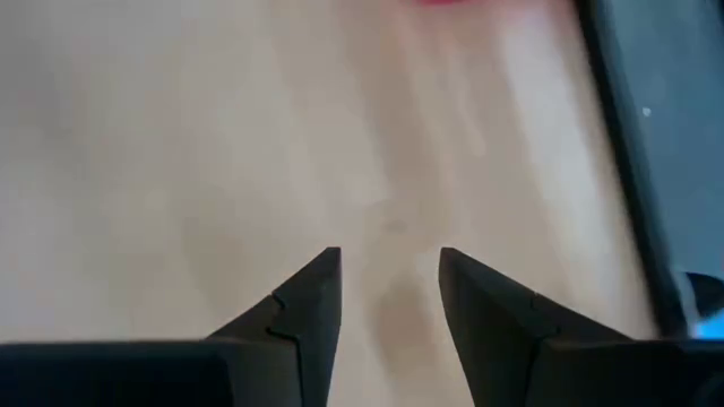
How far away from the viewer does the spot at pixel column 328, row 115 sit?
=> 25.3cm
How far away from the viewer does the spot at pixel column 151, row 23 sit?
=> 21.5cm
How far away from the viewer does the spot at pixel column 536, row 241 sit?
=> 31.6cm
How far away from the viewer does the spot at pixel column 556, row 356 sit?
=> 5.5cm
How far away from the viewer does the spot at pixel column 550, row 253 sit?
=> 32.1cm
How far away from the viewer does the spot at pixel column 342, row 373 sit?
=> 24.8cm
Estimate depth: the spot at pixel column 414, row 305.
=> 27.1cm
